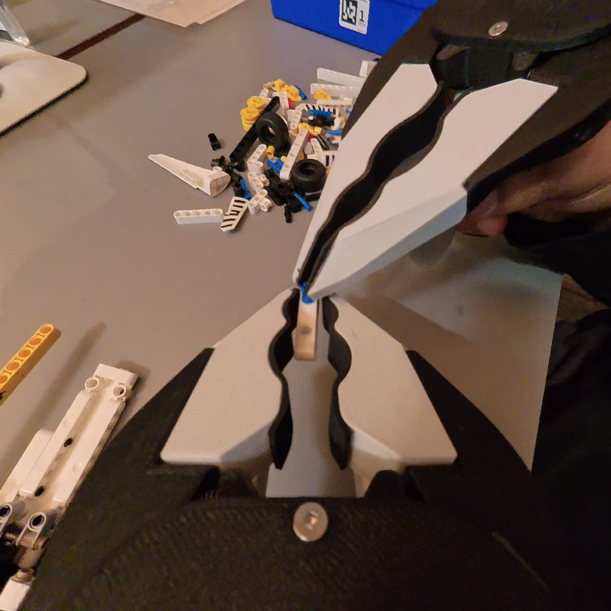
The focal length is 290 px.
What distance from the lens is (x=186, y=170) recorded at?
0.900 ft

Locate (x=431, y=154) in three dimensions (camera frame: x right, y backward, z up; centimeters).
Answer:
(4.4, -10.4, 5.2)

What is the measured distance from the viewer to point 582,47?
0.094m

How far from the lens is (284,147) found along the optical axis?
29.1cm

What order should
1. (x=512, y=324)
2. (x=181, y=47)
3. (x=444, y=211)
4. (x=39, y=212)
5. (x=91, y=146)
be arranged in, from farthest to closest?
(x=181, y=47), (x=91, y=146), (x=39, y=212), (x=512, y=324), (x=444, y=211)

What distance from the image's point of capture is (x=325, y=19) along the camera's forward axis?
401 millimetres

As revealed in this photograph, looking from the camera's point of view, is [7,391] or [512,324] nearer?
[7,391]

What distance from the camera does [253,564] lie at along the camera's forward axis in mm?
43

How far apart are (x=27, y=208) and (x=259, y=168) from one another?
197mm

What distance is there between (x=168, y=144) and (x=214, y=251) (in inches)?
5.80

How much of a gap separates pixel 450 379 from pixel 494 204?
109 millimetres

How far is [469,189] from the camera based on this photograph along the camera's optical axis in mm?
94

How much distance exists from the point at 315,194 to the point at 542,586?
0.260 metres

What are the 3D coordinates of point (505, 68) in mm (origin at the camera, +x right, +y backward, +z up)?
(74, -111, 87)

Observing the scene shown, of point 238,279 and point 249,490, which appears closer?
point 249,490

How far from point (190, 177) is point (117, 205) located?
0.065 meters

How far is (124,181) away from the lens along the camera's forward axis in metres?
0.277

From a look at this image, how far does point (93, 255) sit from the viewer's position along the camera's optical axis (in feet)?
0.773

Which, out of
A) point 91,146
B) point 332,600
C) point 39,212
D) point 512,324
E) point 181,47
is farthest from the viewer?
point 181,47

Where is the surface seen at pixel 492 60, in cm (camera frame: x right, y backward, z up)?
(7.0, -11.2, 9.0)

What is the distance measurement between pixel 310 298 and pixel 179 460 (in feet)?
0.247

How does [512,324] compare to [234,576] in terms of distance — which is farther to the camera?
[512,324]

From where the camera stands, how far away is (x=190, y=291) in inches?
8.61
